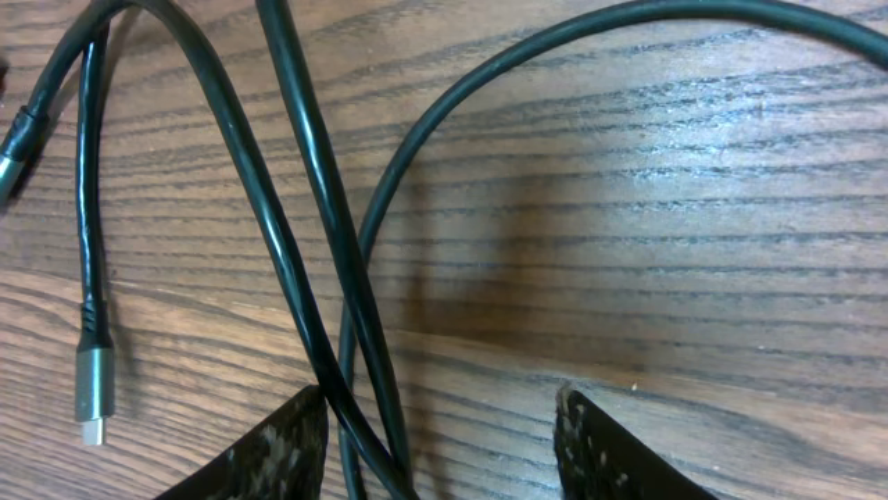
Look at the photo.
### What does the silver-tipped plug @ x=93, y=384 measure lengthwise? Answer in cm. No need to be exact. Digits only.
3

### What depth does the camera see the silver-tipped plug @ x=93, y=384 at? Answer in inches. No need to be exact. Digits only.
5

